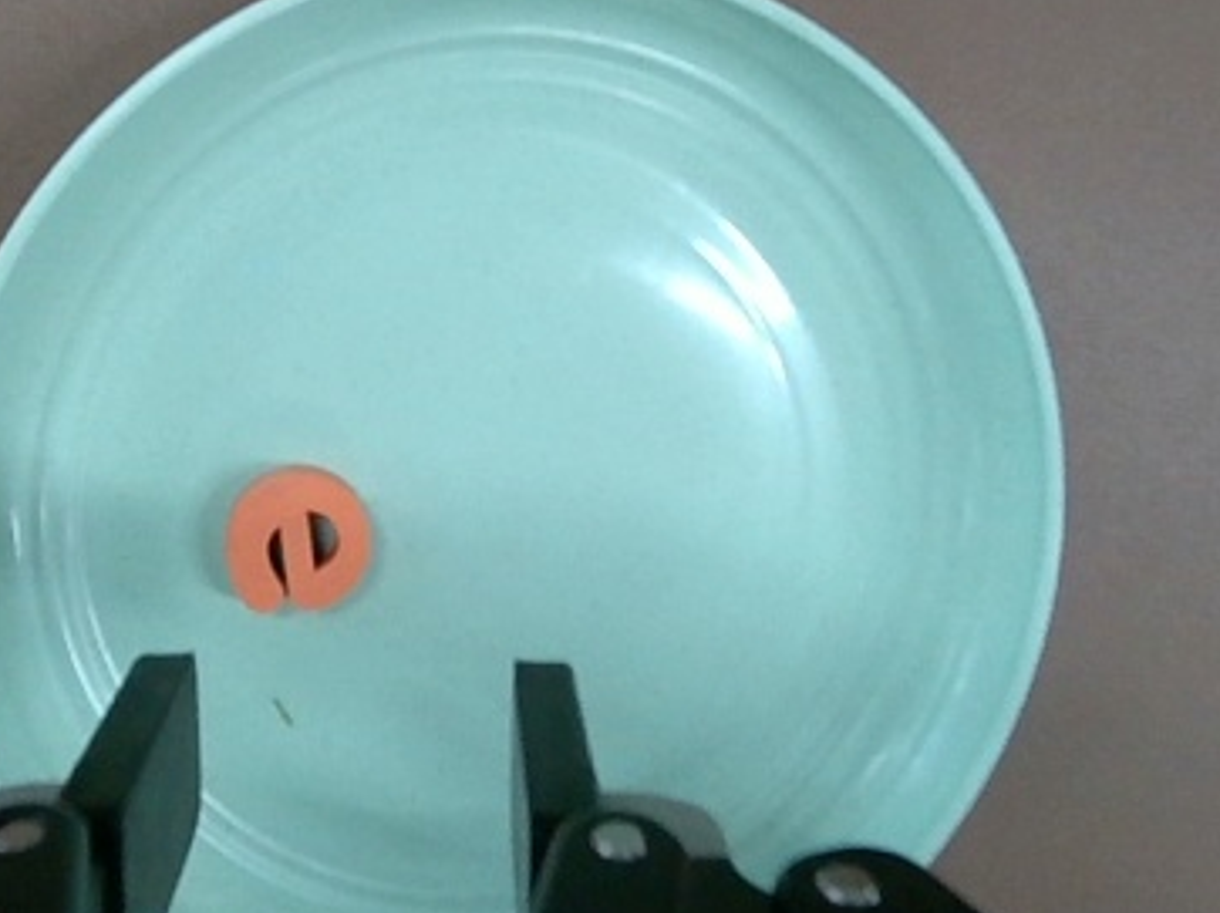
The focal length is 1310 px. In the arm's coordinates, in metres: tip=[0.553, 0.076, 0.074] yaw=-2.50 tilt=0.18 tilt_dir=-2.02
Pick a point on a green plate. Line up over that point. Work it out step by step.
Green plate: at (844, 294)
Spot straight below the gripper: (322, 588)
Error right in the picture ≈ 0.098 m
Error up in the picture ≈ 0.049 m
Picture right, in the arm's axes = (cos(yaw), sin(yaw)) = (cos(-2.50), sin(-2.50)) = (-0.801, -0.598)
Picture up, in the arm's axes = (-sin(yaw), cos(yaw)) = (0.598, -0.801)
Move = error right * picture right + error up * picture up = 0.098 * (-0.801, -0.598) + 0.049 * (0.598, -0.801) = (-0.049, -0.098) m
Goal = tip + move = (0.553, 0.076) + (-0.049, -0.098) = (0.504, -0.022) m
Distance to move = sqrt((-0.049)^2 + (-0.098)^2) = 0.110 m
Lined up before the move (within 0.02 m)? 0.110 >= 0.02, so no
